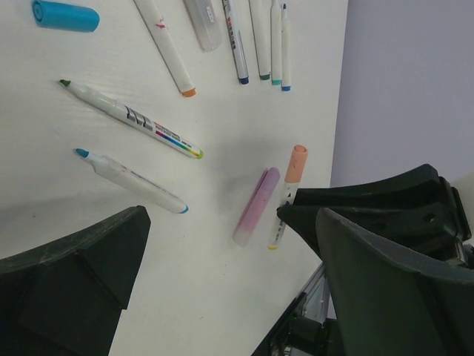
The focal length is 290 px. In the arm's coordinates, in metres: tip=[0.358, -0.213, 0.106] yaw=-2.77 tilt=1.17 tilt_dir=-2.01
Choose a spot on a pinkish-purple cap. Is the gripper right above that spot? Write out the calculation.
Pinkish-purple cap: at (252, 208)
Where the gripper would land: (110, 188)
Gap right in the image ≈ 0.198 m
Gap up in the image ≈ -0.065 m
Image right, in the arm's axes = (cos(yaw), sin(yaw)) = (cos(-2.77), sin(-2.77)) = (-0.932, -0.363)
Image up, in the arm's axes = (-sin(yaw), cos(yaw)) = (0.363, -0.932)
Move = gap right × image right + gap up × image up = 0.198 × (-0.932, -0.363) + (-0.065) × (0.363, -0.932) = (-0.208, -0.011) m
Target = tip + move = (0.358, -0.213) + (-0.208, -0.011) = (0.150, -0.224) m
Length of the move = √((-0.208)² + (-0.011)²) = 0.208 m
Lined up (within 0.02 m)? 0.208 ≥ 0.02, so no
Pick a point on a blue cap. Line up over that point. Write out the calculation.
Blue cap: at (65, 15)
Where the gripper would land: (110, 188)
Gap right in the image ≈ -0.025 m
Gap up in the image ≈ 0.101 m
Image right, in the arm's axes = (cos(yaw), sin(yaw)) = (cos(-2.77), sin(-2.77)) = (-0.932, -0.363)
Image up, in the arm's axes = (-sin(yaw), cos(yaw)) = (0.363, -0.932)
Move = gap right × image right + gap up × image up = -0.025 × (-0.932, -0.363) + 0.101 × (0.363, -0.932) = (0.060, -0.085) m
Target = tip + move = (0.358, -0.213) + (0.060, -0.085) = (0.418, -0.298) m
Length of the move = √(0.060² + (-0.085)²) = 0.104 m
Lined up before the move (within 0.02 m)? 0.104 ≥ 0.02, so no
